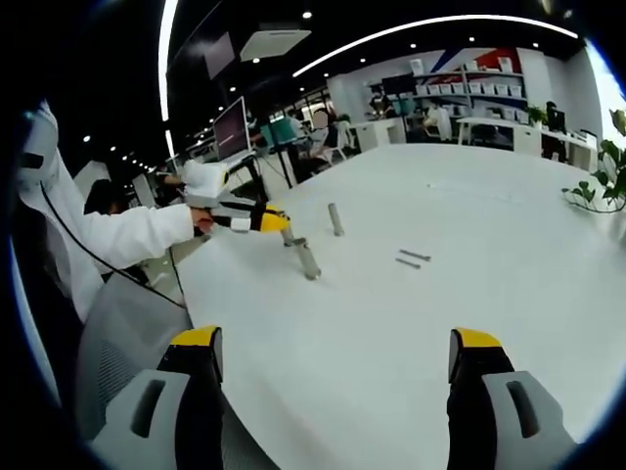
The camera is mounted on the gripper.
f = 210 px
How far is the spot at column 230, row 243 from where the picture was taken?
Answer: 20.0 inches
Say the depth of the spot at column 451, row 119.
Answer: 147.0 inches
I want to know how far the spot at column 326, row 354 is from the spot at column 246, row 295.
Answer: 7.0 inches
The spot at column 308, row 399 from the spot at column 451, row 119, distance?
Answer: 221.1 inches
